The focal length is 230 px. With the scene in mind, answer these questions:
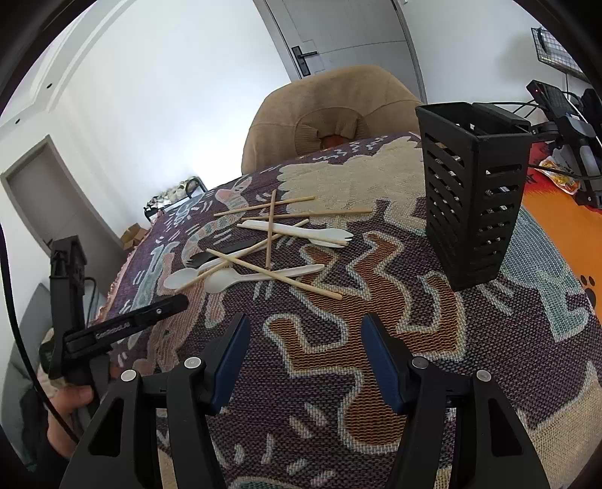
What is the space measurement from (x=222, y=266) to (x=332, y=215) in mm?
146

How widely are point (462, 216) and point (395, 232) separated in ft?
0.335

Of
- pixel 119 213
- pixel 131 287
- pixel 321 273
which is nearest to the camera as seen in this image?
pixel 321 273

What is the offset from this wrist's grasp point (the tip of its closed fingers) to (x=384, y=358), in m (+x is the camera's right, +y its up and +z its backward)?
(0.031, -0.004, 0.045)

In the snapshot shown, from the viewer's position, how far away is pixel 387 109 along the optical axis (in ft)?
1.418

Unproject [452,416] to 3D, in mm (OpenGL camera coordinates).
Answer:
(90, -96, -95)

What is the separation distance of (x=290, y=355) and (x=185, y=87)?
1872 mm

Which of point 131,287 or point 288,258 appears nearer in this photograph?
point 288,258

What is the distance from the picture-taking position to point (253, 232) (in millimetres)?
306

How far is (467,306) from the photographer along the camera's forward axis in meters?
0.140

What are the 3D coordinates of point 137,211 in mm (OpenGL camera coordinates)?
(-1810, 520, -2007)

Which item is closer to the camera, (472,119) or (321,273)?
(472,119)

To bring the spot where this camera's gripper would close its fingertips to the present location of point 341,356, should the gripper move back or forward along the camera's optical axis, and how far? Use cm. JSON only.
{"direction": "forward", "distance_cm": 2.4}

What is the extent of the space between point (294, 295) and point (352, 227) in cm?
9.6

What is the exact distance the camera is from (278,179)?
15.56 inches

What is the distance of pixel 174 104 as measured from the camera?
1.266 m

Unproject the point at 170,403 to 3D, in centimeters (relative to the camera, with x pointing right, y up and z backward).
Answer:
(-4.0, -4.3, -5.1)

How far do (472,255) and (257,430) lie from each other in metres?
0.192

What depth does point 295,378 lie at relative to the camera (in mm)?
153

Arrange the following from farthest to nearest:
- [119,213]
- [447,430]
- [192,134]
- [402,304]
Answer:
[119,213], [192,134], [402,304], [447,430]

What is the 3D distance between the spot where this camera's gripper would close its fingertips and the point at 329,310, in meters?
0.058

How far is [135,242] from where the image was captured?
2.085 metres

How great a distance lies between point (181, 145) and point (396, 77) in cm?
169.6

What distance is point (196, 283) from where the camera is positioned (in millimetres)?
268

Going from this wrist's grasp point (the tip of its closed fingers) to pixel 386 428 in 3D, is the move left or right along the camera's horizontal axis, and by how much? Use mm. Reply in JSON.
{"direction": "right", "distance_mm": 49}

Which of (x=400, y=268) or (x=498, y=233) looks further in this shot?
(x=400, y=268)

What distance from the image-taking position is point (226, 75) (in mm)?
1147
